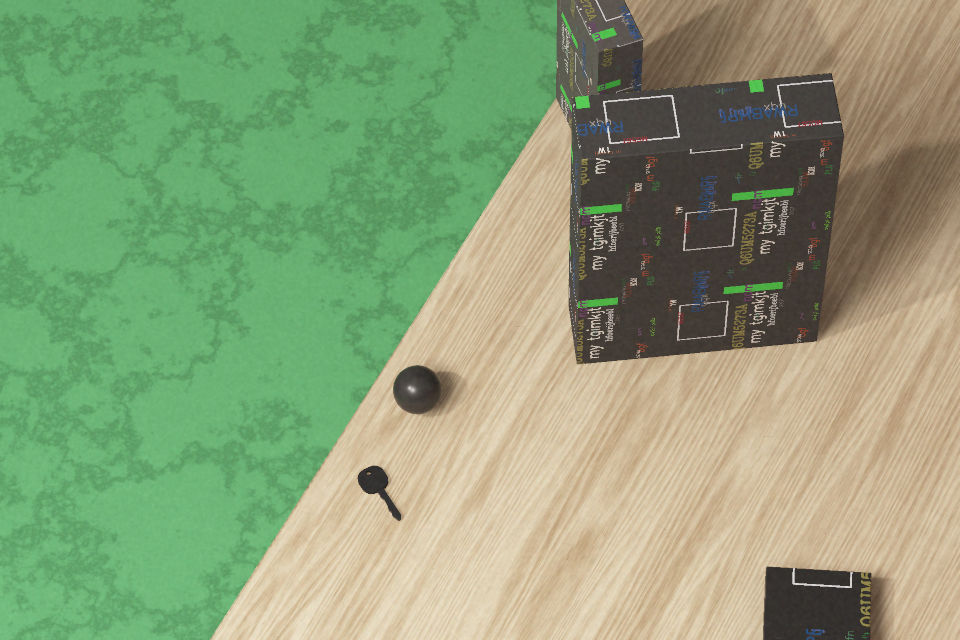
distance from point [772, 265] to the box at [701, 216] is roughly ten centimetres
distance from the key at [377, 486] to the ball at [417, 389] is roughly eight centimetres
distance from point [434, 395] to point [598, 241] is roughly twenty-one centimetres
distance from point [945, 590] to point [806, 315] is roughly twenty-five centimetres
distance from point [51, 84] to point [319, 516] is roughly one hundred twenty centimetres
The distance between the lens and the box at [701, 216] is two hundred seventy-one centimetres.
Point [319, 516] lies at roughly two hundred eighty centimetres from the camera.
